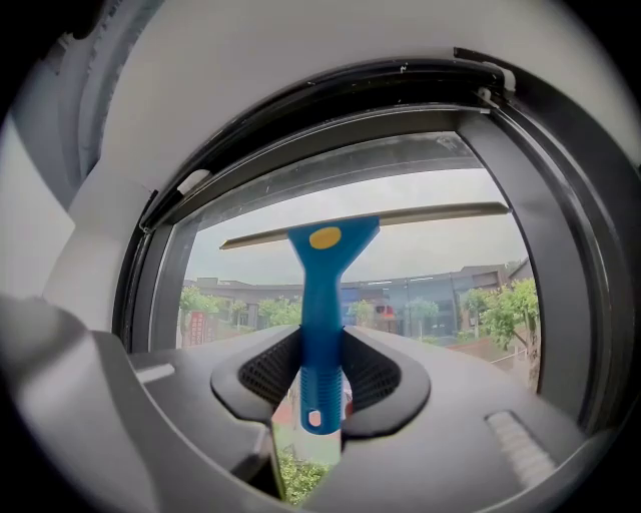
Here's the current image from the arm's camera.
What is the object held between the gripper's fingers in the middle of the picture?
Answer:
A squeegee
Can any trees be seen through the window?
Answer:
Yes, there are green trees outside the window.
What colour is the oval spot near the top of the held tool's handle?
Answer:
The oval spot is yellow.
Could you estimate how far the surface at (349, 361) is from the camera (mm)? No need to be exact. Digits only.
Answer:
85
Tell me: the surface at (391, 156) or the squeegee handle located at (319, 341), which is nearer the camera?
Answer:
squeegee handle located at (319, 341)
